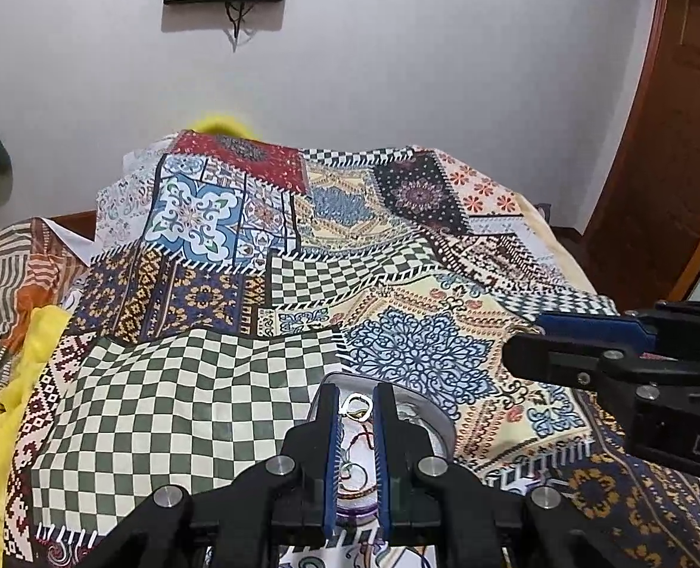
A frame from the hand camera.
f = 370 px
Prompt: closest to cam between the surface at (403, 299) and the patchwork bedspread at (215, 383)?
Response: the patchwork bedspread at (215, 383)

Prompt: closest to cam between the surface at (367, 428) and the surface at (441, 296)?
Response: the surface at (367, 428)

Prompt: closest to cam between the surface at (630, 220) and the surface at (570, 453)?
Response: the surface at (570, 453)

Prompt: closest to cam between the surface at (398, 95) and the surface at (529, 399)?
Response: the surface at (529, 399)

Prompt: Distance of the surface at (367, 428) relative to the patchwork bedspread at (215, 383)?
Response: roughly 12.0 cm

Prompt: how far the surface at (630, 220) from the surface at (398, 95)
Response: roughly 143.3 cm

